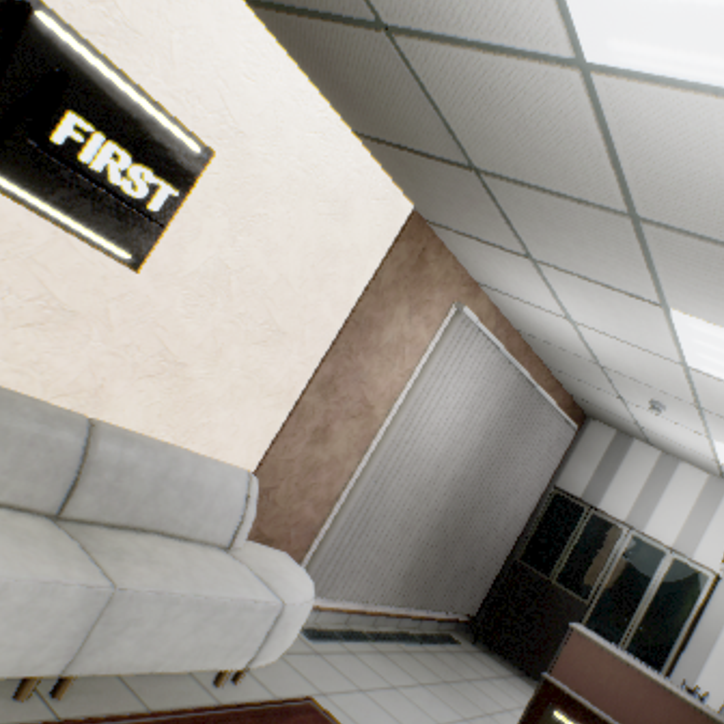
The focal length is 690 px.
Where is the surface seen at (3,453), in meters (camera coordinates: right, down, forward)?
(-1.57, 0.43, 3.46)

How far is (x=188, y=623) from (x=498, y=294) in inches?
141

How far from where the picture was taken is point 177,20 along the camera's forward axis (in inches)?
140

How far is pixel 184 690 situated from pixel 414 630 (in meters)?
4.08

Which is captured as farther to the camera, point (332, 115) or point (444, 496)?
point (444, 496)

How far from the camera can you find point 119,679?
12.5 feet

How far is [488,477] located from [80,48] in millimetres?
5420

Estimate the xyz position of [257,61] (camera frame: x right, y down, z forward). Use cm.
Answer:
(-51, -157, 389)

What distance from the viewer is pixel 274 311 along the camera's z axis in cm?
460

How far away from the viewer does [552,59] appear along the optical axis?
253cm

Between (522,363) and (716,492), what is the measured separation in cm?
315

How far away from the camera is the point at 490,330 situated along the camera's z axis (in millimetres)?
6497

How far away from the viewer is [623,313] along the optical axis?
450cm

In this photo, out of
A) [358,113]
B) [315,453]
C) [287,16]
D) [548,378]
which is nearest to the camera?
[287,16]

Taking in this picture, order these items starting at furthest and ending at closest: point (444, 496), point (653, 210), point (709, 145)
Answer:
1. point (444, 496)
2. point (653, 210)
3. point (709, 145)

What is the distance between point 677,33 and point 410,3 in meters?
1.14

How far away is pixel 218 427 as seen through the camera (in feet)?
15.2

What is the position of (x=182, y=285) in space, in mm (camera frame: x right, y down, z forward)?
(-943, -409, 4083)

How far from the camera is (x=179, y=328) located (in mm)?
4175

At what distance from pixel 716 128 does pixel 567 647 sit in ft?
13.5

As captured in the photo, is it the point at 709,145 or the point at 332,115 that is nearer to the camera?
the point at 709,145

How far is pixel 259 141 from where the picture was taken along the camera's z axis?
13.4 ft

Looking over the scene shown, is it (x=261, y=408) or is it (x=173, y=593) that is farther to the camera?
(x=261, y=408)
